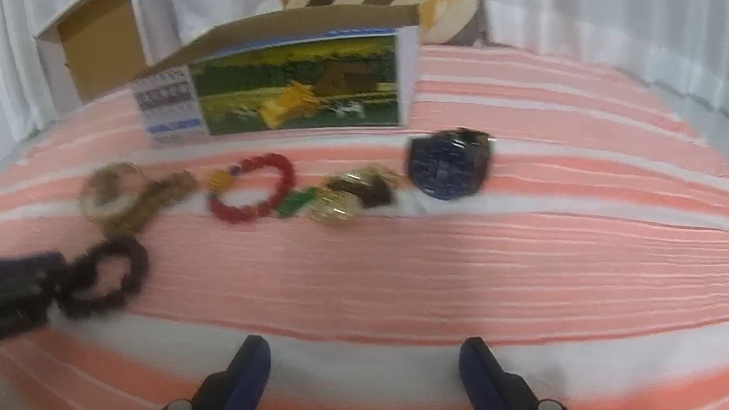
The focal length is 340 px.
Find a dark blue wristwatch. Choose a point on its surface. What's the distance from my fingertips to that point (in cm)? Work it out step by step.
Where the fingertips would meet: at (365, 340), depth ≈ 12.9 cm
Dark blue wristwatch: at (448, 163), depth ≈ 18.2 cm
Forward = object depth − fingertip depth = 18.2 − 12.9 = 5.3 cm
Right of the fingertips ≈ 4.7 cm
Down from the fingertips ≈ -8.3 cm
Total distance = √(forward² + right² + down²) = √(5.3² + 4.7² + (-8.3)²) = 10.9 cm
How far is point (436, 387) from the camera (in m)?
0.11
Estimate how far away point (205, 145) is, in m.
0.28
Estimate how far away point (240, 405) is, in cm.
8.3
